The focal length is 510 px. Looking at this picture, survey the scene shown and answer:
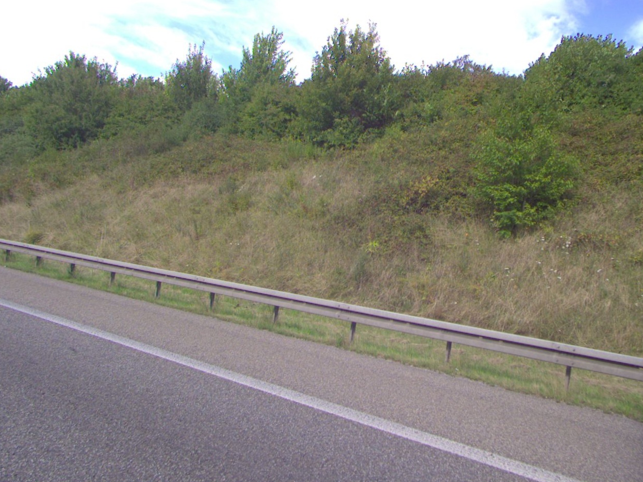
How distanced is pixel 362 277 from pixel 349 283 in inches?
19.6

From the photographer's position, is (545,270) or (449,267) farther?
(449,267)

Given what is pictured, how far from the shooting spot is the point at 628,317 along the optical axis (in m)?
10.7

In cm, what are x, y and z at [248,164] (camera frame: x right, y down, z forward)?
(-368, -380, 2704)

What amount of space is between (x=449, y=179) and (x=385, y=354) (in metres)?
11.3

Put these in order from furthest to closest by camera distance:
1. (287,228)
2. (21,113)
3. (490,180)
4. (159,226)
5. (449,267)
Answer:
(21,113)
(159,226)
(287,228)
(490,180)
(449,267)

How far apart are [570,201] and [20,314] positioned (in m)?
13.8

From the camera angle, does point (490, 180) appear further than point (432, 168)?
No

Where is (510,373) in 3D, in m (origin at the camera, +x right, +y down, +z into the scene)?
(3.37, 2.27, 8.68)

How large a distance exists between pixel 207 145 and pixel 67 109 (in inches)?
660

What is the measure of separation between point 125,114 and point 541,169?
33.3m

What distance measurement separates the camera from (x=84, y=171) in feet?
108

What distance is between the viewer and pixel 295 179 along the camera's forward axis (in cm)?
2313

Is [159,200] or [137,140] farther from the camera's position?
[137,140]

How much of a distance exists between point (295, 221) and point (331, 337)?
33.4 feet

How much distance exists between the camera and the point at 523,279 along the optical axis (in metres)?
12.9

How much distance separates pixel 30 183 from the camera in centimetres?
3095

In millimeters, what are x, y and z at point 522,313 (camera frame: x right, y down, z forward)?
(4740, 1652, 11545)

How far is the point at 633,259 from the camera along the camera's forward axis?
12.4 m

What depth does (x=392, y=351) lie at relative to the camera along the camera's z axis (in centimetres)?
903

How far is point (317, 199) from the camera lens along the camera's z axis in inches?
849

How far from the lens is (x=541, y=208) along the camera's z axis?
15567mm

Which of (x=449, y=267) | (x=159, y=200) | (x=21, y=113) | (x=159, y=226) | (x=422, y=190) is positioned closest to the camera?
(x=449, y=267)
